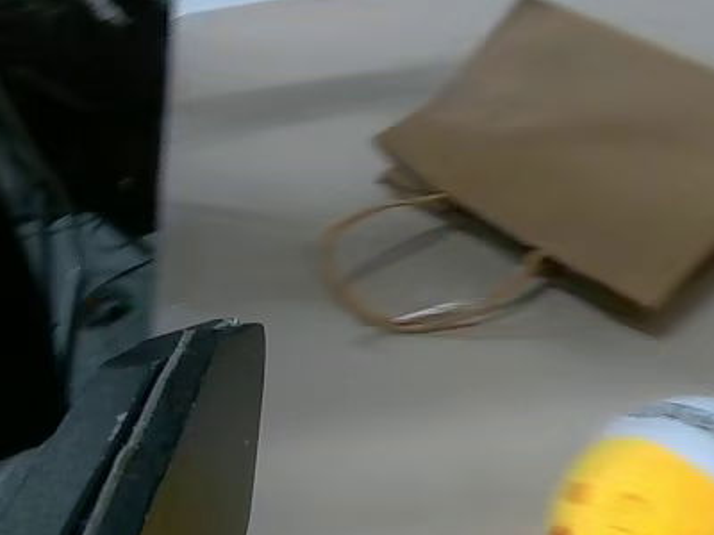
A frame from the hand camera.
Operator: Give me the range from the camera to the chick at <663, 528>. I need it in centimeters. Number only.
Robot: 18.1
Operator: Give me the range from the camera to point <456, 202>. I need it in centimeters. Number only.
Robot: 36.5
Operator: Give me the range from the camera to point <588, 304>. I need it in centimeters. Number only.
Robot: 32.8
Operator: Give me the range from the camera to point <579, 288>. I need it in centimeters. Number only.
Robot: 33.7
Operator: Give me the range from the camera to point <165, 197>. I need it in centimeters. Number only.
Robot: 48.2
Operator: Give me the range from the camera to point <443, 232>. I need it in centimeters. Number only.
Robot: 38.6
